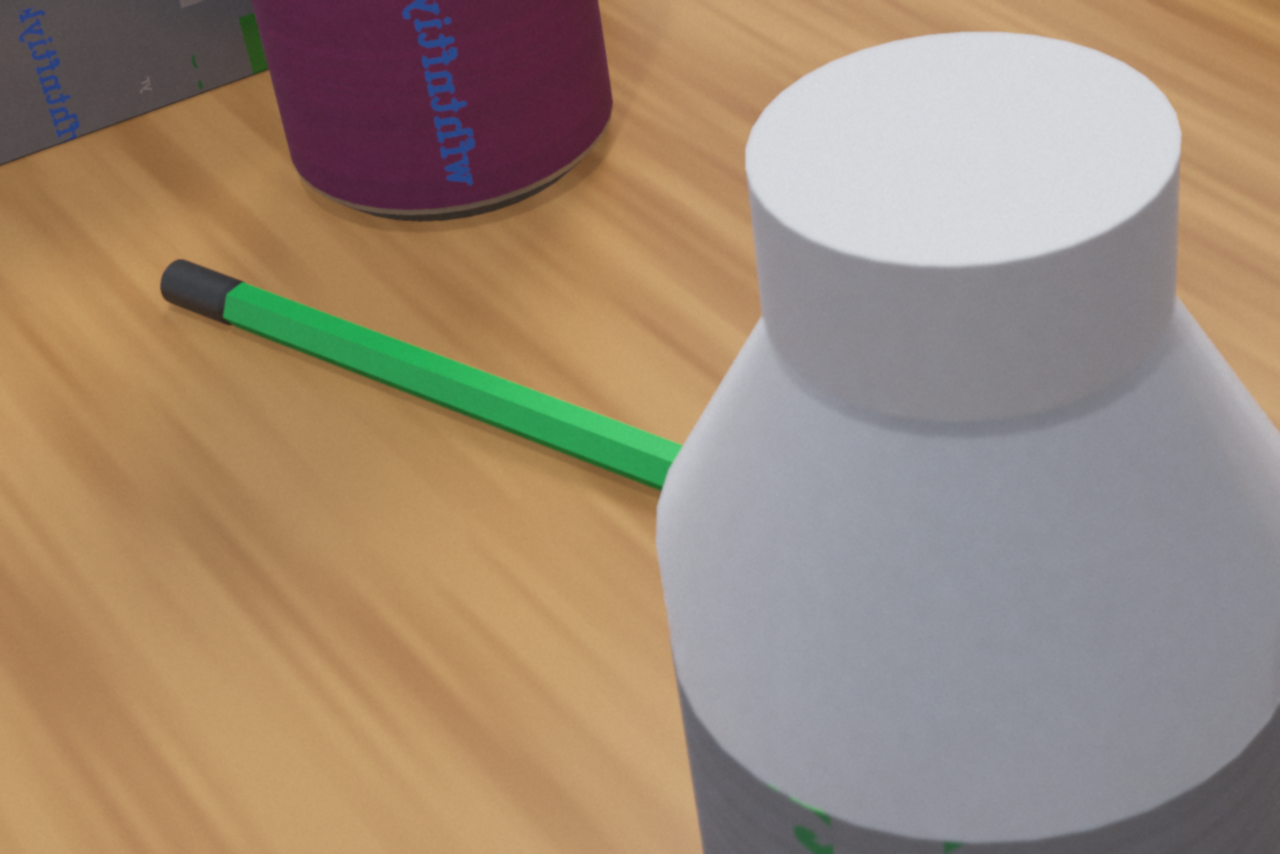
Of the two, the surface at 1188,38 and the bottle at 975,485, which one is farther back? The surface at 1188,38.
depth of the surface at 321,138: Approx. 356 millimetres.
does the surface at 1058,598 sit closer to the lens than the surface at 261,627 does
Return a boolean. True
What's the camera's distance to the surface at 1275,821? Approx. 188 millimetres.
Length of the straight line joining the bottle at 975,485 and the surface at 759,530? Approx. 17 millimetres.
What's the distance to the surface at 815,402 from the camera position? Approx. 165 millimetres.
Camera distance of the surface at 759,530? Approx. 170 millimetres.
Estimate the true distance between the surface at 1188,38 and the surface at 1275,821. Approx. 217 millimetres.
